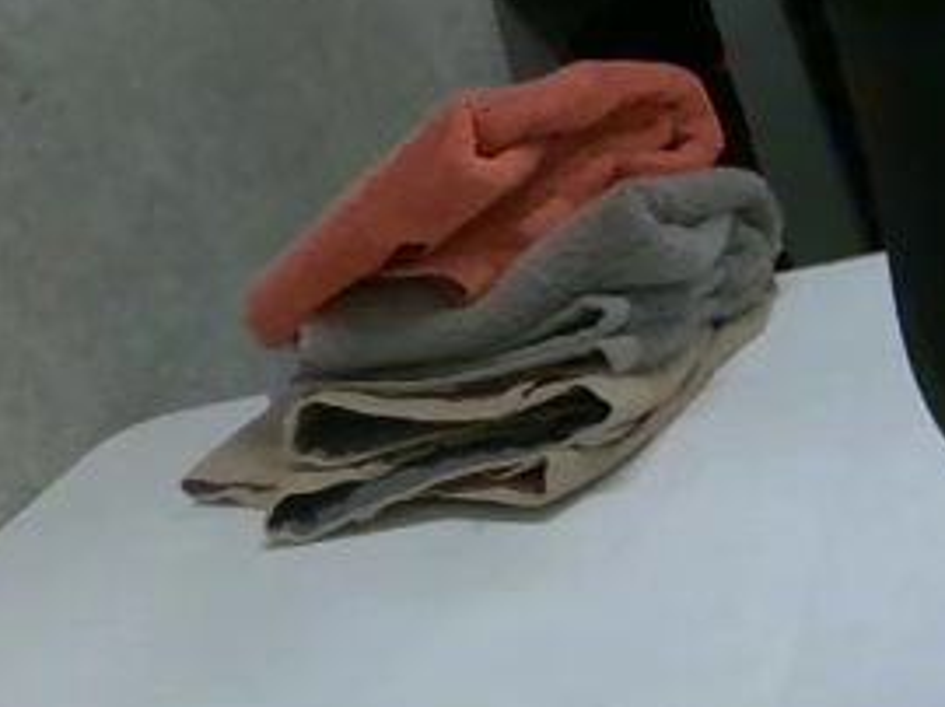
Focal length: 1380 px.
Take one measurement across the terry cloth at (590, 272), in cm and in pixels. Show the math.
Actual size ≈ 22.7 cm
Edges: (322, 308), (780, 248)
Apparent size = √((780 − 322)² + (308 − 248)²) = 462 px
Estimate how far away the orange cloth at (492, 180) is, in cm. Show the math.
Actual size ≈ 24.1 cm
Edges: (245, 319), (685, 72)
Apparent size = √((685 − 245)² + (319 − 72)²) = 505 px
Depth = focal length × actual size ÷ apparent size = 1380 × 24.1 ÷ 505 = 65.9 cm
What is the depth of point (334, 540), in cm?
65.0
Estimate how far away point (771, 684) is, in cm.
42.3
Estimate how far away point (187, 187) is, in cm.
113.6
